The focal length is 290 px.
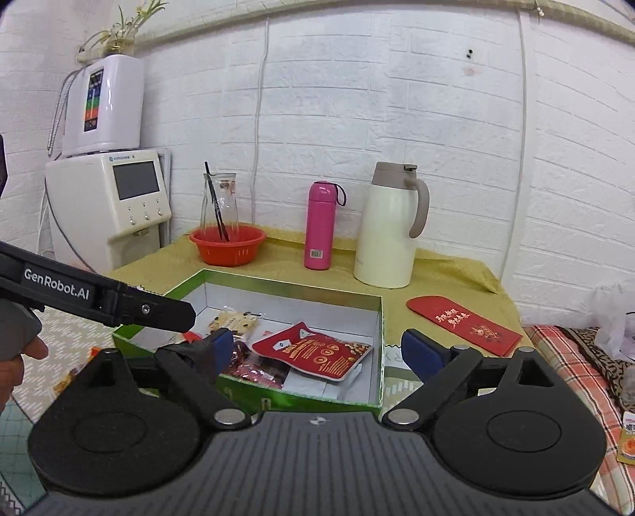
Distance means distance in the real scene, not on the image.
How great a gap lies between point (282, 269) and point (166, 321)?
0.523 metres

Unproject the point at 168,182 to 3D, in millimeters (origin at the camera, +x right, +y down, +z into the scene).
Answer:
(-454, -230, 799)

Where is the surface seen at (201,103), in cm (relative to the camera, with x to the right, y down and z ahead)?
(-33.2, -43.9, 71.3)

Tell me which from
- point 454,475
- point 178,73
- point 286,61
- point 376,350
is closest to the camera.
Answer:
point 454,475

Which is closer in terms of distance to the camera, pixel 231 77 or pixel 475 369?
pixel 475 369

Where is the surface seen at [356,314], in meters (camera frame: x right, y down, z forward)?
(0.054, 0.080, 0.411)

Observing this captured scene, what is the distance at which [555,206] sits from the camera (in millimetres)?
563

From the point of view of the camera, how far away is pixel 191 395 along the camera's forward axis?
0.062m

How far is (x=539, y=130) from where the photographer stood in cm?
52.2

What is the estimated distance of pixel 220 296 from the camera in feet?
1.470

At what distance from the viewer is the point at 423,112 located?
59.6cm

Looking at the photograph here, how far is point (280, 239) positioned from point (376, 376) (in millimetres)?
535

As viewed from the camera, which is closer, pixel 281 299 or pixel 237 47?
pixel 281 299

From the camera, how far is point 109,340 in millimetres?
335

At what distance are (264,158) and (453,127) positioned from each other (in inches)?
18.58

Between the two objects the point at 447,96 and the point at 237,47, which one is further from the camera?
the point at 237,47

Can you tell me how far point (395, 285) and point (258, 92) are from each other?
1.916 feet

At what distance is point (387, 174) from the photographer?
568 millimetres

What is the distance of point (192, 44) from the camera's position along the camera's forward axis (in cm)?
66.1

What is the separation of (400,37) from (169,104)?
0.679m

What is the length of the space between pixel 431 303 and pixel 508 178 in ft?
1.209

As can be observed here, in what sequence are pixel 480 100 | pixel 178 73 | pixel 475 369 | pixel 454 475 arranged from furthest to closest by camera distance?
pixel 178 73
pixel 480 100
pixel 475 369
pixel 454 475

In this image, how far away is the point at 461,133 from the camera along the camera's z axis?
58.8 centimetres
